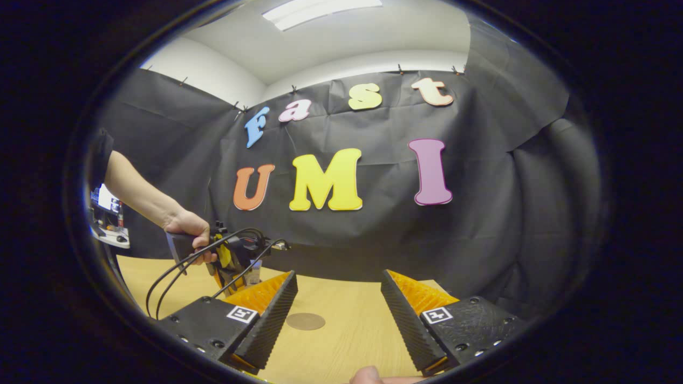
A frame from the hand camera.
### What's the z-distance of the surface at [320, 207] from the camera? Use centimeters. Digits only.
74.1

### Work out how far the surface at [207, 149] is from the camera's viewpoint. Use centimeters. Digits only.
107.8

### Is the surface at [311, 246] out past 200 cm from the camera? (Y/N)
N

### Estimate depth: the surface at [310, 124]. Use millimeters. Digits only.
940

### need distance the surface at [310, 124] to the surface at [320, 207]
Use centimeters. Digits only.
57.0

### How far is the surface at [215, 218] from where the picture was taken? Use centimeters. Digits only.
99.9

